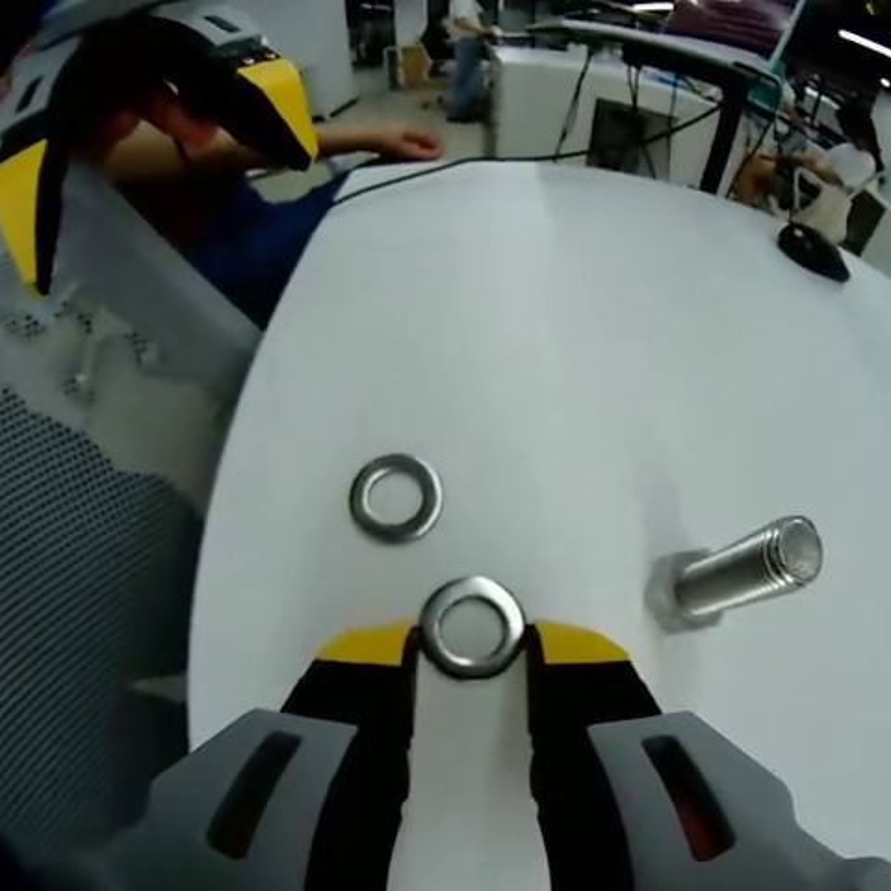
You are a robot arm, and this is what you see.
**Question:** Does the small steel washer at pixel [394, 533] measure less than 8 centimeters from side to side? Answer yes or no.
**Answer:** yes

